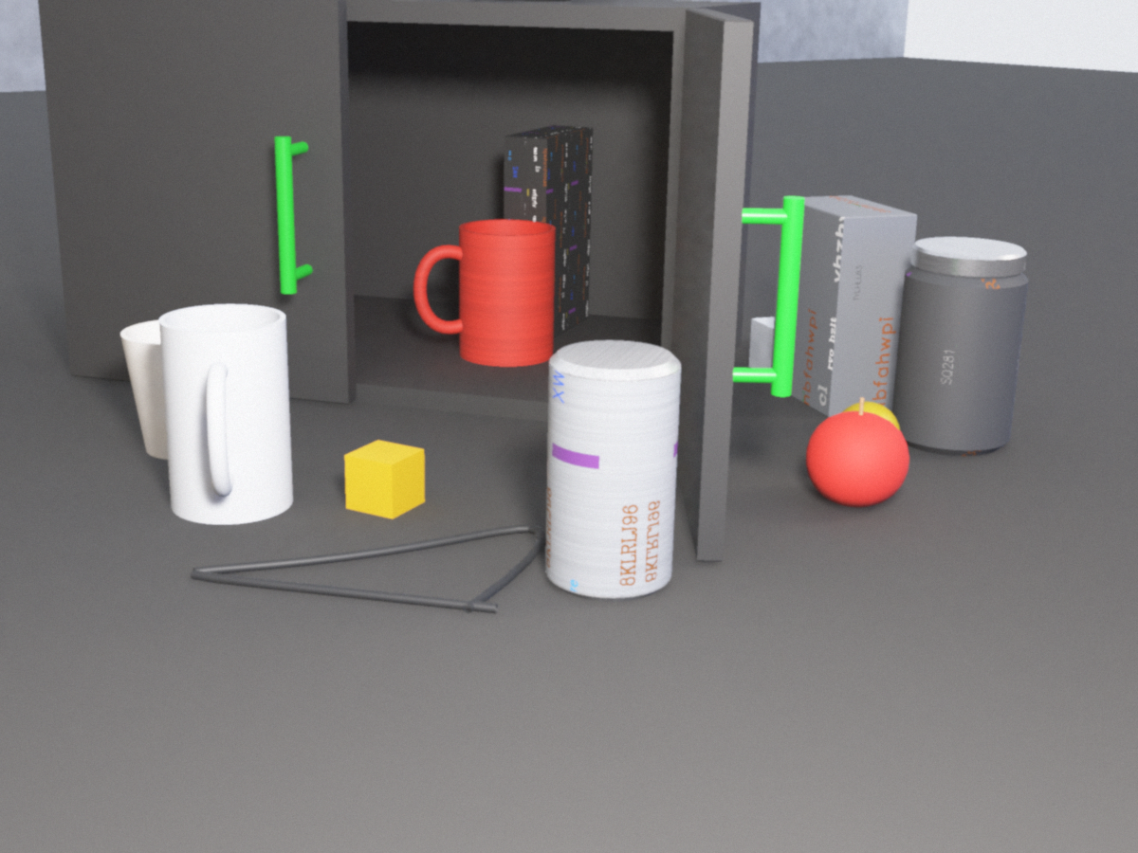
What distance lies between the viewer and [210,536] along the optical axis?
80.2 cm

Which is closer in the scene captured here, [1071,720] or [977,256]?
[1071,720]

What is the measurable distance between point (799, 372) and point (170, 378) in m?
0.481

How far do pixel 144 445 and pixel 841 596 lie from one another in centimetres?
47.6

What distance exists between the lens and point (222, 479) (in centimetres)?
77.9

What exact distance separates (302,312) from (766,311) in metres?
0.510

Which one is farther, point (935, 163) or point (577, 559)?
point (935, 163)

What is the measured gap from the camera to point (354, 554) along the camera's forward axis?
2.531 ft

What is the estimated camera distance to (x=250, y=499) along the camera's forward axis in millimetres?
821

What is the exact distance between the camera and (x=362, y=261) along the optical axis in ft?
4.350

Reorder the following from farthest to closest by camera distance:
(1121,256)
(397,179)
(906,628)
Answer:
(1121,256)
(397,179)
(906,628)

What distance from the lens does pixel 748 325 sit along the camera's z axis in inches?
51.70

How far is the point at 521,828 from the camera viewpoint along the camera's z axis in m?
0.535

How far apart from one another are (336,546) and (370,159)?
0.591 meters

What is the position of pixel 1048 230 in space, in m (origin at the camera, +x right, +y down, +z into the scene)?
(0.616, -0.252, 1.848)

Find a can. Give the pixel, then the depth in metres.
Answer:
[612, 468], 0.704 metres

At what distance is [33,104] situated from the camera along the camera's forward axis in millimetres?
3192

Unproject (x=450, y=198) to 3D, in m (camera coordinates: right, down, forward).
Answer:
(-0.105, -0.204, 1.285)
